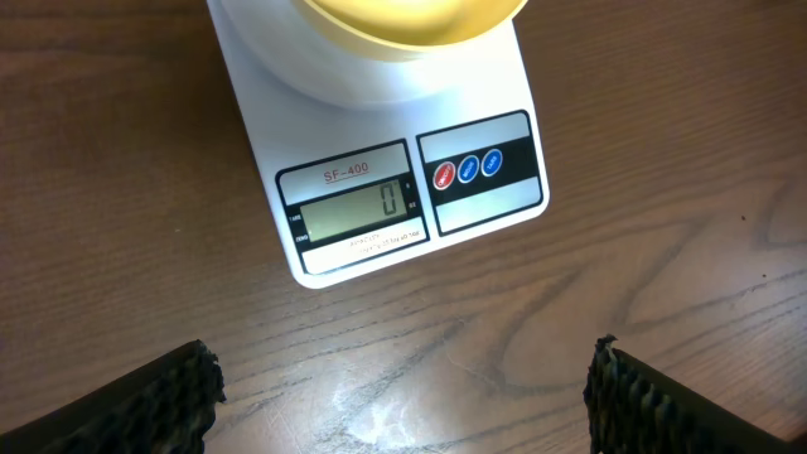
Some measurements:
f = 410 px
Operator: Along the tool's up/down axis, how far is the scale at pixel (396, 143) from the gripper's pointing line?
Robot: up by 1.9 cm
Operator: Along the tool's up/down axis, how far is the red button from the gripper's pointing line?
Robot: up by 0.3 cm
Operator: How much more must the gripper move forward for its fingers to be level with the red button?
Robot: 13.9 cm
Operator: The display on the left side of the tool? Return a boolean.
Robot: true
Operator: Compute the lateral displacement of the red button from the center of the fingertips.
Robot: right by 2.2 cm
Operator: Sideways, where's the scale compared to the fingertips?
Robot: left by 0.5 cm
